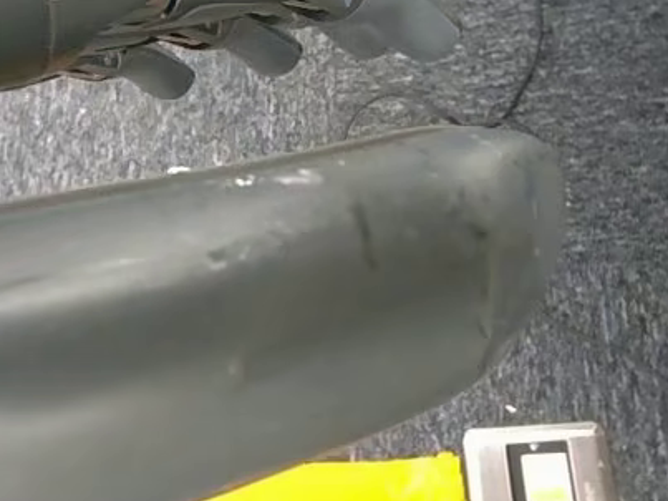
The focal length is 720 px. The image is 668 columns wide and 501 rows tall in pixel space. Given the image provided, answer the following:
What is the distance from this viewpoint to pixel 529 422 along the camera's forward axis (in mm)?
658

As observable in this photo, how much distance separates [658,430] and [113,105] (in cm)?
64.5

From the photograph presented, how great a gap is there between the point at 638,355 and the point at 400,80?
1.133 ft

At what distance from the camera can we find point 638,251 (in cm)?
67.0

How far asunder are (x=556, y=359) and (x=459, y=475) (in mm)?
134

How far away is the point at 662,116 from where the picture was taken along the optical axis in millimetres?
691

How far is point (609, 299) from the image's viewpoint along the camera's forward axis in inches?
26.21

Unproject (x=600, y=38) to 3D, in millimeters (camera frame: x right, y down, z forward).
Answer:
(261, -209, 717)

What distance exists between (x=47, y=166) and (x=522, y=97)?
53.5 centimetres

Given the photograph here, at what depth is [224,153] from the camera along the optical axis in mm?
771

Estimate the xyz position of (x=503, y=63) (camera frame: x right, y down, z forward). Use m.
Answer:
(0.169, -0.189, 0.730)

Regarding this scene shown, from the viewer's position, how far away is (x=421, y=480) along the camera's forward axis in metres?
0.665

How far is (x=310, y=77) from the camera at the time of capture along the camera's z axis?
30.15 inches

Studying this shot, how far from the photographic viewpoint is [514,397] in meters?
0.664

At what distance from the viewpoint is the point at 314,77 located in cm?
76.5

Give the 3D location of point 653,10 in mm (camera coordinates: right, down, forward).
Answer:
(311, -236, 714)

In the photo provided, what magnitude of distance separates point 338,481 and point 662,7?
1.817ft
